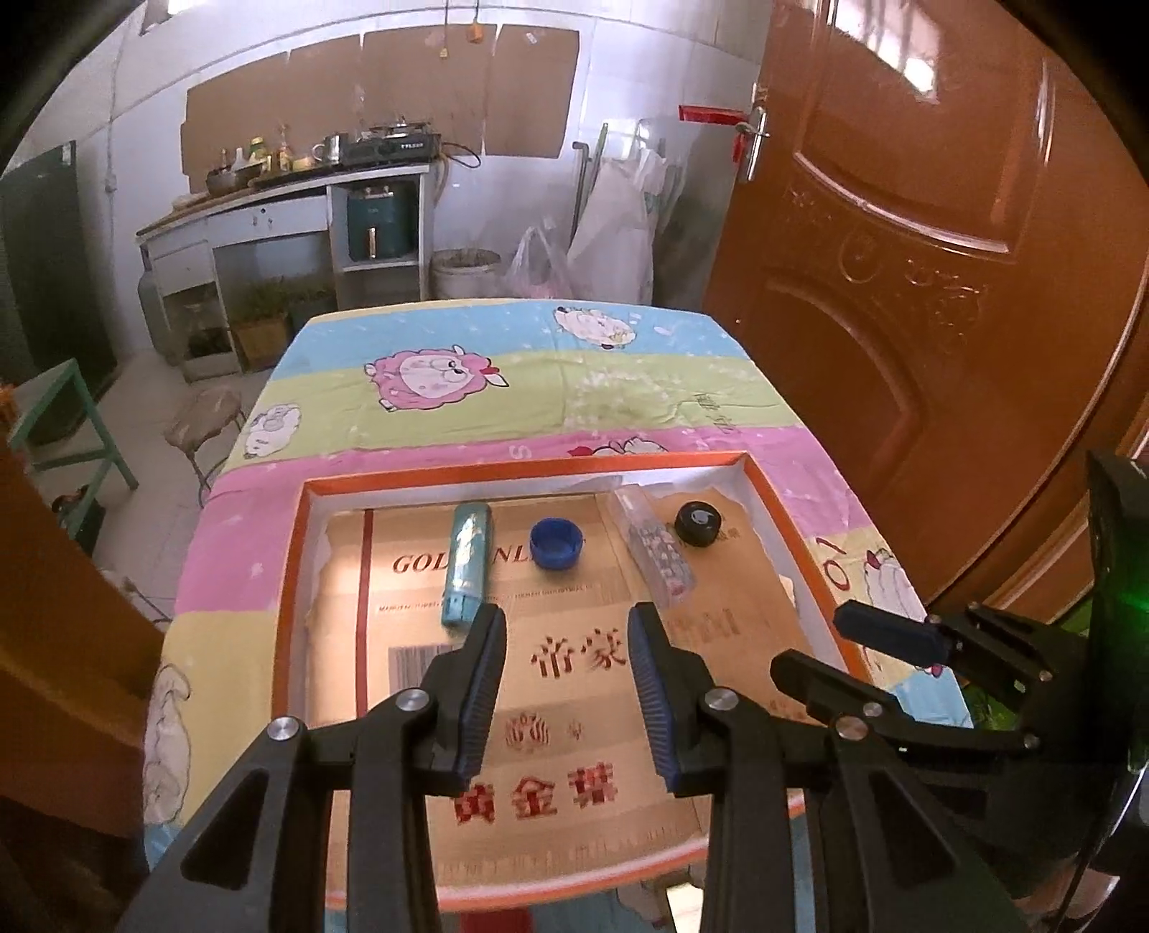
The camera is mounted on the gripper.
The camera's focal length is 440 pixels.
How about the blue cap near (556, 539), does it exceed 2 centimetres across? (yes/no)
Yes.
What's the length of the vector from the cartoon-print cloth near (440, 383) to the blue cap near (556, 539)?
Approx. 19.8 centimetres.
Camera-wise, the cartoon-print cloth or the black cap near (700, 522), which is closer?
The black cap.
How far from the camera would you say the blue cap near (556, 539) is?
Approx. 25.7 centimetres.
